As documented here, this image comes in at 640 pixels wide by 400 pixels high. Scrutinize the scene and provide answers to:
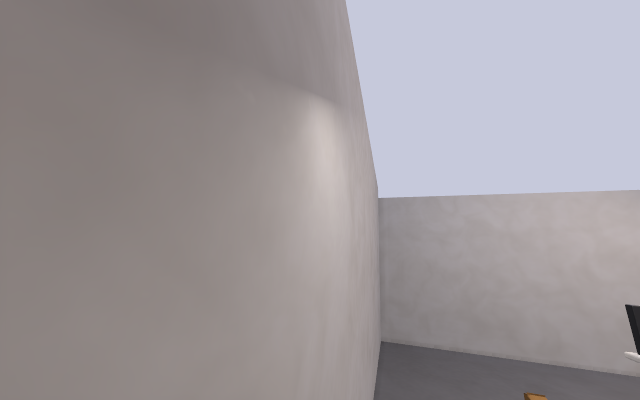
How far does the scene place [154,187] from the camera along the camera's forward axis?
201 mm

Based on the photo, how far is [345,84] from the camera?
1.178m

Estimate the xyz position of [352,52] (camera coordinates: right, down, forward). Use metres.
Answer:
(0.206, -0.935, 1.472)

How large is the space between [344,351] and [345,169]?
2.571 ft

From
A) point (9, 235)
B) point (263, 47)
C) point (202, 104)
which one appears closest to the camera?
point (9, 235)

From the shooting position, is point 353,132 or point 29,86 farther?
point 353,132

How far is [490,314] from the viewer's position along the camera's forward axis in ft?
11.307

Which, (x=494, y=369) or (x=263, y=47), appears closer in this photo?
(x=263, y=47)

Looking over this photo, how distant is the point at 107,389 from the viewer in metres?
0.164

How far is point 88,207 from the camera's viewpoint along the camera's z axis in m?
0.157

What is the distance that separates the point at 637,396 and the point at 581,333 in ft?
2.548

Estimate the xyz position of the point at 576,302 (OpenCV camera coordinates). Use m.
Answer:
(3.546, 1.417, 3.212)

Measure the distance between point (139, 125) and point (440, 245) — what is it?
14.218 ft

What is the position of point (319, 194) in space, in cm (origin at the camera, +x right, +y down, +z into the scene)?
(-0.1, -1.6, 67.9)

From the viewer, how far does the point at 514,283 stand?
11.346 feet

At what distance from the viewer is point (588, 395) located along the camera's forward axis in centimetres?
239.2

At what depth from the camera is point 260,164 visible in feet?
1.212

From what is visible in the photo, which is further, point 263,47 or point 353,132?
point 353,132

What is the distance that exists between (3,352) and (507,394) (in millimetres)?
3562

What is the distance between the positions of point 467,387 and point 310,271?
3022mm

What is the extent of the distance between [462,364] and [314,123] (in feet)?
12.491

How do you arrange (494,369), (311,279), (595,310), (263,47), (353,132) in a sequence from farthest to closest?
1. (595,310)
2. (494,369)
3. (353,132)
4. (311,279)
5. (263,47)

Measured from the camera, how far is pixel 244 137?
330mm
